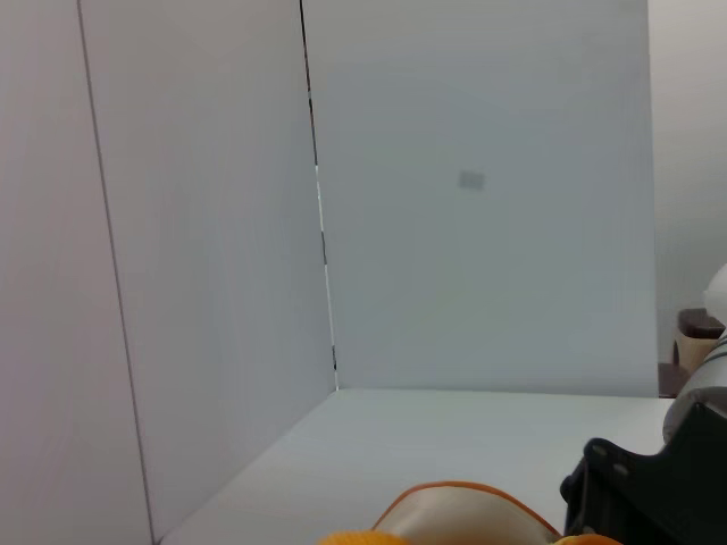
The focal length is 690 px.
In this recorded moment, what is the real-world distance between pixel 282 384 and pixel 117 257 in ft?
1.032

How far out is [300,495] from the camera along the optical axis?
65.4cm

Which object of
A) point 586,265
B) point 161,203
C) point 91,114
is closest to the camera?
point 91,114

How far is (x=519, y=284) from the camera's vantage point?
866 mm

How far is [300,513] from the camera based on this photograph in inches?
24.34

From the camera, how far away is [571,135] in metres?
0.816

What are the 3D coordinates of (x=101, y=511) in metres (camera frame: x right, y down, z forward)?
(-0.193, 0.180, 0.532)

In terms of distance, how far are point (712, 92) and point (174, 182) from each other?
2.378 m

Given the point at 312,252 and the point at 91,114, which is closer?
the point at 91,114

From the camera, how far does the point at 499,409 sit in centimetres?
83.1

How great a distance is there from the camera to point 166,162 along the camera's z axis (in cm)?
62.7

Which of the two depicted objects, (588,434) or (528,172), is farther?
(528,172)

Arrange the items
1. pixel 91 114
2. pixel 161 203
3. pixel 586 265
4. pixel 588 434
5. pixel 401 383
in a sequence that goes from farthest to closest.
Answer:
pixel 401 383, pixel 586 265, pixel 588 434, pixel 161 203, pixel 91 114

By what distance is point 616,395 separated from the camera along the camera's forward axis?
33.11 inches

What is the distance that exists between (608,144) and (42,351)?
0.634 metres

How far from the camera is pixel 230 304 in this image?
2.353 feet

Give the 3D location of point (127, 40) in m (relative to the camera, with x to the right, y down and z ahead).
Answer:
(-0.191, -0.197, 0.584)

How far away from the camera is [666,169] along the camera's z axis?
102.07 inches

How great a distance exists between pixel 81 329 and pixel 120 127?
0.171m

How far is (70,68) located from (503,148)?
509 millimetres

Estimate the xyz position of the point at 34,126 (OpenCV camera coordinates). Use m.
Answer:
(-0.223, -0.104, 0.485)

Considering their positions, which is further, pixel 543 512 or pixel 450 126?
pixel 450 126

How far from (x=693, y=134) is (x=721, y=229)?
0.372 m
